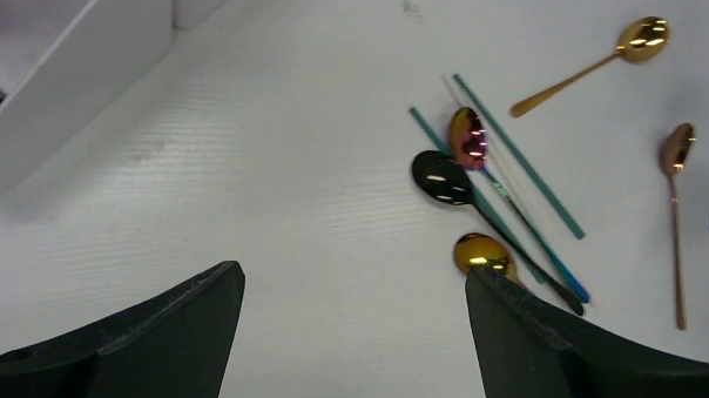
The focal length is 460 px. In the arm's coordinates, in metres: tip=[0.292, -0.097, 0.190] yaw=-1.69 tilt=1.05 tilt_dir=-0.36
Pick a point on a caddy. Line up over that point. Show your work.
Caddy: pixel (106, 38)
Spot straight below the gripper: (265, 273)
Gap right in the picture ≈ -0.091 m
Gap up in the picture ≈ 0.110 m
Picture right, in the arm's axes = (cos(yaw), sin(yaw)) = (cos(-1.69), sin(-1.69)) = (-0.119, -0.993)
Picture up, in the arm's axes = (-sin(yaw), cos(yaw)) = (0.993, -0.119)
Move = gap right × picture right + gap up × picture up = -0.091 × (-0.119, -0.993) + 0.110 × (0.993, -0.119) = (0.120, 0.077) m
Target = tip + move = (0.292, -0.097) + (0.120, 0.077) = (0.412, -0.020) m
Length of the move = √(0.120² + 0.077²) = 0.143 m
Lined up to begin with (within 0.02 m)? 0.143 ≥ 0.02, so no
